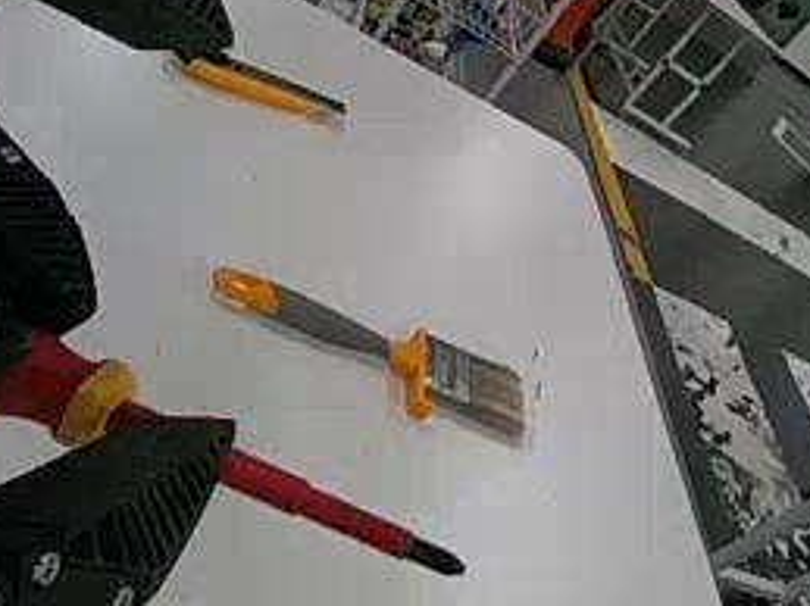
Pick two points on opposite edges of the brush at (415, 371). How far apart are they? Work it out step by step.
True size: about 22.4 cm
Edges: (213, 283), (525, 420)
Apparent size = sqrt((525 - 213)^2 + (420 - 283)^2) = 341 px
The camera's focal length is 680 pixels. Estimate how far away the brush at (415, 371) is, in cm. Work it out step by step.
Distance from the camera = focal length * true size / apparent size = 680 * 22.4 / 341 = 44.7 cm
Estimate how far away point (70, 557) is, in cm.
11.4
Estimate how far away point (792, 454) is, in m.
2.25
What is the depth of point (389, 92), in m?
0.72
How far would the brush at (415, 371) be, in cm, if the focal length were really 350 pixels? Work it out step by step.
Distance from the camera = focal length * true size / apparent size = 350 * 22.4 / 341 = 23.0 cm
